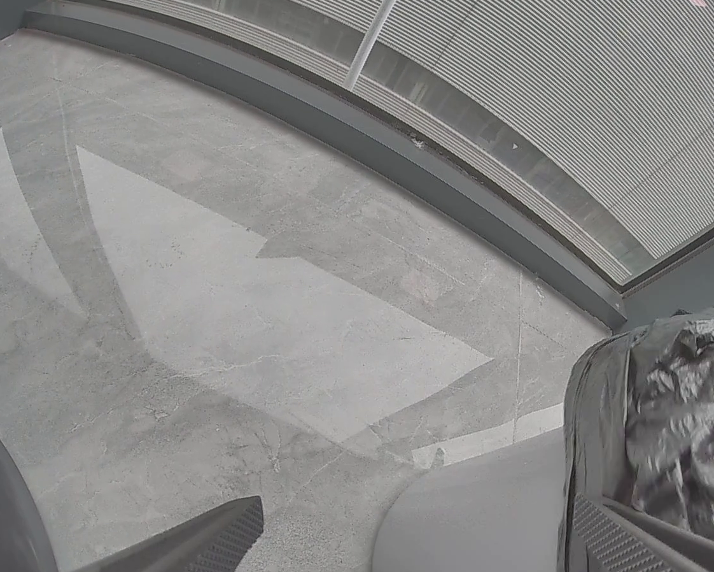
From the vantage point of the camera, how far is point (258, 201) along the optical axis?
375mm

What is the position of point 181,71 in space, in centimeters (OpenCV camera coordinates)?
(-26.8, -32.0, 42.8)

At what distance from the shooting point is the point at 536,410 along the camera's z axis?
36.7cm

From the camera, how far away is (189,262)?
0.308 m

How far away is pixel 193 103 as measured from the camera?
1.361ft

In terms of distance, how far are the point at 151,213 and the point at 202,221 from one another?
0.174 feet

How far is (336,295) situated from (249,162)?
8.05 inches

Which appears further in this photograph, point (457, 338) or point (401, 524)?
point (457, 338)

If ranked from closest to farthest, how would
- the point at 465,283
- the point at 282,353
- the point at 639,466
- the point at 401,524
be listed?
the point at 639,466 < the point at 401,524 < the point at 282,353 < the point at 465,283

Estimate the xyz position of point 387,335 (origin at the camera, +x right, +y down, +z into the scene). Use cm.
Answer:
(3.2, 5.2, 34.5)

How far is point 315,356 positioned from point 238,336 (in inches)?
2.88

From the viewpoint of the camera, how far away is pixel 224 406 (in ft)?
0.836

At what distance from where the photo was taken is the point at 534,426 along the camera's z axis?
0.353 m

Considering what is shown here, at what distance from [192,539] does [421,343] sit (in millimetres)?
314

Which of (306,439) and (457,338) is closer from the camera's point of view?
(306,439)

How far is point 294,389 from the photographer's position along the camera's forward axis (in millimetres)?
283

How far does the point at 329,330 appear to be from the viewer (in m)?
0.325

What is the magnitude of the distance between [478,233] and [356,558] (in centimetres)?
46.0

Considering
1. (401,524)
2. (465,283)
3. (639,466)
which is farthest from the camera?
(465,283)

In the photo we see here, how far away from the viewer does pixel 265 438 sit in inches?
9.91

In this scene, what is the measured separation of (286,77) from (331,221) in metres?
0.251

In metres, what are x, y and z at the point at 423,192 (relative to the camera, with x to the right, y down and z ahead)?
(0.095, -0.141, 0.477)
